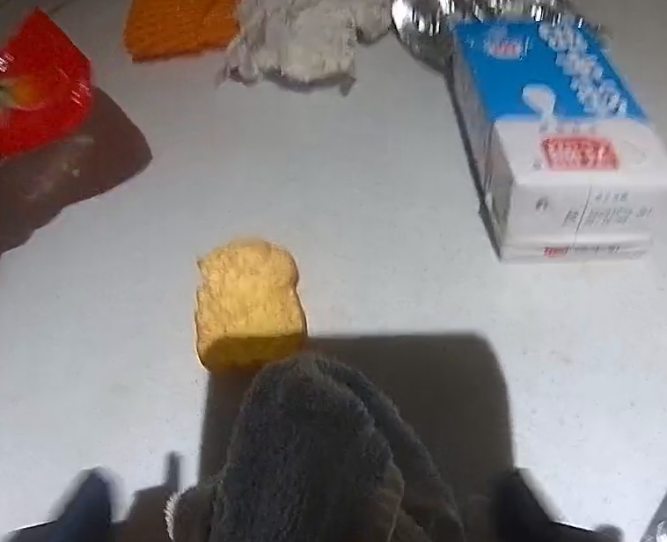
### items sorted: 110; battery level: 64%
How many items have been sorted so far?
So far, 110 items have been sorted.

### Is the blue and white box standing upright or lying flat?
Lying flat

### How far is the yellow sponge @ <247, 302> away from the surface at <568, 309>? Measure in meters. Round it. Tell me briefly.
The Euclidean distance from the yellow sponge @ <247, 302> to the surface at <568, 309> measures 0.11 meters.

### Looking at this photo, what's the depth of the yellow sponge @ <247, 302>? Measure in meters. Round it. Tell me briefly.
Looking through the camera, the yellow sponge @ <247, 302> is about 0.18 meters away.

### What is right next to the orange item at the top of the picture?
A crumpled whitish cloth or tissue

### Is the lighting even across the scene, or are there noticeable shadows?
The lighting is uneven, with distinct dark shadows falling on the pale surface.

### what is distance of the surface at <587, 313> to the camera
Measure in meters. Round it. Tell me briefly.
Measured from the camera, the surface at <587, 313> is 0.18 meters away.

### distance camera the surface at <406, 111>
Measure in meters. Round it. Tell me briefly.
Seen from the camera, the surface at <406, 111> lies at a depth of 0.25 meters.

